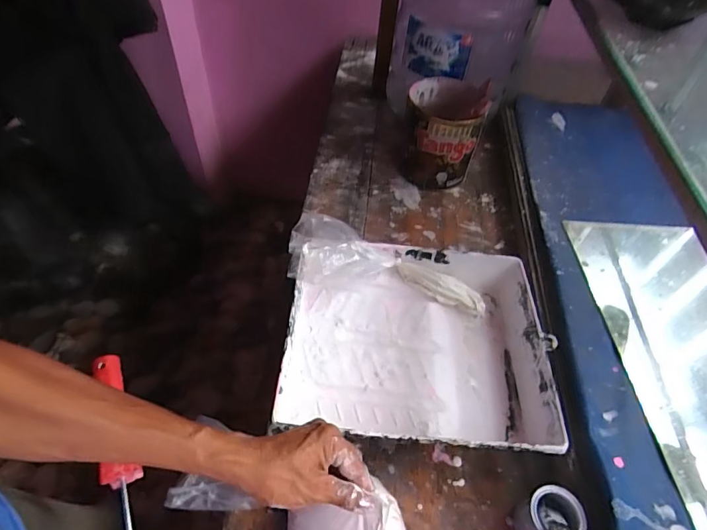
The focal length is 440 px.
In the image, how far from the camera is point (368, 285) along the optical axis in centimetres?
67.1

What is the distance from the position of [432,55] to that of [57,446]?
86.7 centimetres

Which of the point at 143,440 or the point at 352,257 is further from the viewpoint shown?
the point at 352,257

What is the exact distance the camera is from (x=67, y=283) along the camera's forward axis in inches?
46.00

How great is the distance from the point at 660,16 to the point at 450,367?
0.609 meters

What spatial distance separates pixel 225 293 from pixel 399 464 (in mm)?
1201

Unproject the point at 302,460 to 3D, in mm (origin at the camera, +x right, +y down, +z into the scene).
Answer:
(-41, 158, 352)

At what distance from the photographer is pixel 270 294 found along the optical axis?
1620mm

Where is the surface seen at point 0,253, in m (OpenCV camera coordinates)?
(-0.891, -0.029, 1.097)

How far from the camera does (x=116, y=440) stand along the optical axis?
313 millimetres

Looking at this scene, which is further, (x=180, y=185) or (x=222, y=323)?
(x=222, y=323)

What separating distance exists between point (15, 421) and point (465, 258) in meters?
0.581

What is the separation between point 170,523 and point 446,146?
1.090 metres

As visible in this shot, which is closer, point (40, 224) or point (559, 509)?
point (559, 509)

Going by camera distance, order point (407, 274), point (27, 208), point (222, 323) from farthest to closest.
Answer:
point (222, 323), point (27, 208), point (407, 274)

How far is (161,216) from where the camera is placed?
118.6 centimetres

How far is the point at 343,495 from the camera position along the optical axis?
1.196 feet

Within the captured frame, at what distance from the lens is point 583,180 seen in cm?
89.8

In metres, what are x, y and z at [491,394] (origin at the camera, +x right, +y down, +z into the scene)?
(0.193, 0.181, 0.609)

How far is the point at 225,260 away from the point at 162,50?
75.6 cm

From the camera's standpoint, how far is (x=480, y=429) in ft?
1.847

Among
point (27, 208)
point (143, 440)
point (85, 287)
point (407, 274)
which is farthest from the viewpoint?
point (85, 287)

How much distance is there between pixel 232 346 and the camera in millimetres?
1486
